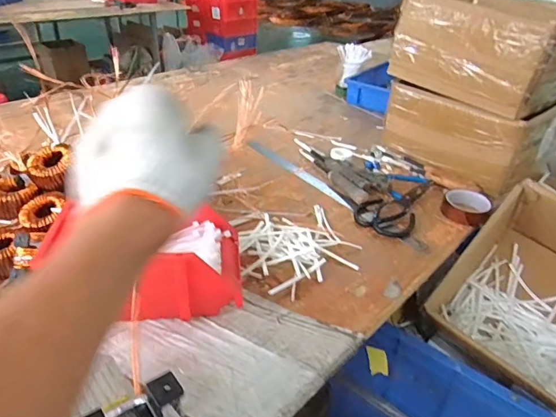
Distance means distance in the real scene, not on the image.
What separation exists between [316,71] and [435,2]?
2.753 feet

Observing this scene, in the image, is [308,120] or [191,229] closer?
[191,229]

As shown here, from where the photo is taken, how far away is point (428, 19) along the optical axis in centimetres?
87.1

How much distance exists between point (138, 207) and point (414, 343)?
58.7cm

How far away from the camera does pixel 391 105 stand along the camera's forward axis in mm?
1011

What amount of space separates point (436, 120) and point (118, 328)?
0.756 meters

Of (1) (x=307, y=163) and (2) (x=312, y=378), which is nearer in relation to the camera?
(2) (x=312, y=378)

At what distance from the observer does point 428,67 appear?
2.955 ft

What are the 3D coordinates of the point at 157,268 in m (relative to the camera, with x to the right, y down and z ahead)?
(-0.148, 0.074, 0.537)

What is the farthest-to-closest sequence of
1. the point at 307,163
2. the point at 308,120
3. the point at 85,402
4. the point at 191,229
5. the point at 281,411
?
1. the point at 308,120
2. the point at 307,163
3. the point at 191,229
4. the point at 281,411
5. the point at 85,402

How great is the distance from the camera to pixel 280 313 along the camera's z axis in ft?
1.996

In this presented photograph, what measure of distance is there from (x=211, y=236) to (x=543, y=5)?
921 mm

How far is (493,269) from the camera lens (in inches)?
34.83

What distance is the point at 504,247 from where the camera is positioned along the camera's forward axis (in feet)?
2.939

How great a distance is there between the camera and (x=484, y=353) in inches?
27.01

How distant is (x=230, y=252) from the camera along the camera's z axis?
0.633 metres

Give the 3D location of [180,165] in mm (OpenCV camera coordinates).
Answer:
(-60, -26, 267)

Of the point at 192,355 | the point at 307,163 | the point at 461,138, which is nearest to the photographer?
the point at 192,355

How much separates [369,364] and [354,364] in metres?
0.033

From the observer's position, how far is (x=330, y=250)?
0.716m

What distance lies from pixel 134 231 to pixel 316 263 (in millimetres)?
482

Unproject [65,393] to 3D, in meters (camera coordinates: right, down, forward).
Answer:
(-0.083, 0.072, 0.171)

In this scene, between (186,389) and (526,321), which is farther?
(526,321)
